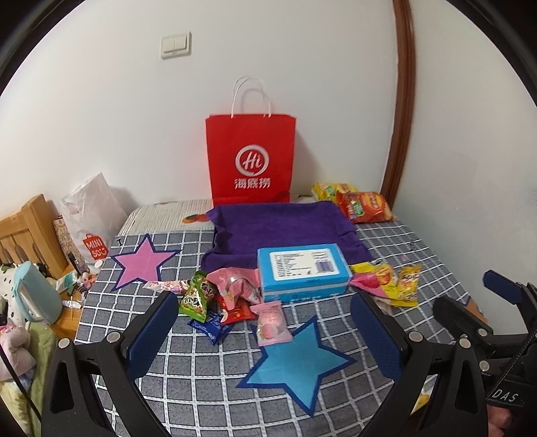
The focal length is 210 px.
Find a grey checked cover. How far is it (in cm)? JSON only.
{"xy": [189, 384], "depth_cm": 21.2}
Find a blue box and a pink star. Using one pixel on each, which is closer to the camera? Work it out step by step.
Blue box: pixel (295, 273), depth ≈ 33.0 cm
Pink star: pixel (140, 264), depth ≈ 39.8 cm
Depths: 33.0 < 39.8
Answer: blue box
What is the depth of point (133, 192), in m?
0.589
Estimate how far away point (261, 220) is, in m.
0.545
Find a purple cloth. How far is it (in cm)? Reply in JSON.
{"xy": [245, 228], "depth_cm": 51.7}
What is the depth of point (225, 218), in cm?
52.9
